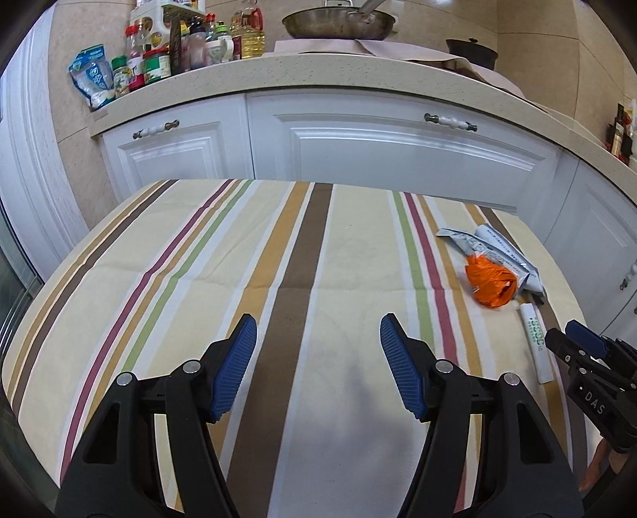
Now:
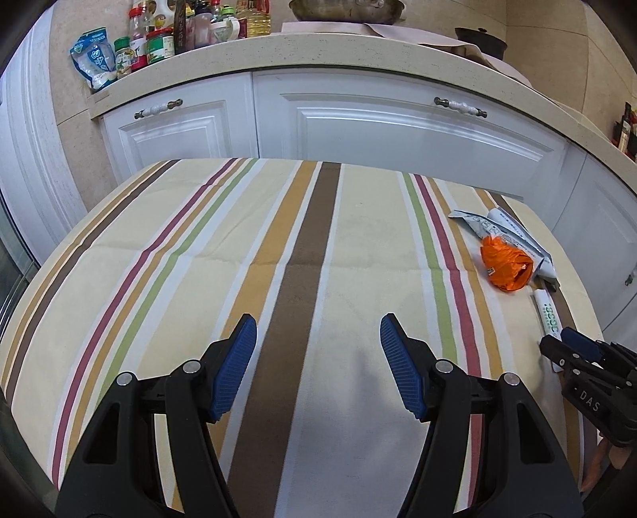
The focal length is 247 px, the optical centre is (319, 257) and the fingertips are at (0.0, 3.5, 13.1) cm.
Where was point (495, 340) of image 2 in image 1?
[477, 356]
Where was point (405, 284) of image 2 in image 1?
[389, 304]
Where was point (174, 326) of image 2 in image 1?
[176, 346]
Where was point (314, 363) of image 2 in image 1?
[303, 379]
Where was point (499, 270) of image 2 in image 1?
[483, 288]
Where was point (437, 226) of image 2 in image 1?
[424, 245]
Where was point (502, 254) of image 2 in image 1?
[485, 272]
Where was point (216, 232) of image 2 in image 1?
[213, 256]
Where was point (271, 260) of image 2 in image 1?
[264, 284]
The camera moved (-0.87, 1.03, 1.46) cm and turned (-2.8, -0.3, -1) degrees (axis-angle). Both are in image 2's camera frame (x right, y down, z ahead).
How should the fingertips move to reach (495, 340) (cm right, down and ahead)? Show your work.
Match in image 1: (477, 356)
Lens distortion: too large to triangulate
Estimated depth ≈ 15.2 cm
Right of the camera ≈ 14.0 cm
Down from the camera ≈ 6.6 cm
Offset = (right, down, depth) − fingertips = (14.0, 6.6, 15.2) − (0.0, 3.5, 13.1) = (14.0, 3.1, 2.1) cm
Is that point where the fingertips would close? no
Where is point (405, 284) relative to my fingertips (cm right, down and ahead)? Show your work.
Match in image 1: (389, 304)
Lens distortion: small
With the camera's turn undone = (389, 304) rotated by (2.8, 0.3, 1) degrees = (389, 293)
Parallax in x = 389 − 405 = -16 px
Pixels from centre = 389 − 319 = 70 px
Depth = (focal length × move right − pixels from centre × move ahead) ÷ parallax = (247 × (-0.87) − 70 × 1.46) ÷ (-16) = (-214.89 − 102.2) ÷ (-16) = -317.09 ÷ (-16) = 19.8 cm
Right of the camera ≈ 7.2 cm
Down from the camera ≈ 2.2 cm
Offset = (right, down, depth) − fingertips = (7.2, 2.2, 19.8) − (0.0, 3.5, 13.1) = (7.2, -1.3, 6.7) cm
Is that point where the fingertips would close? no
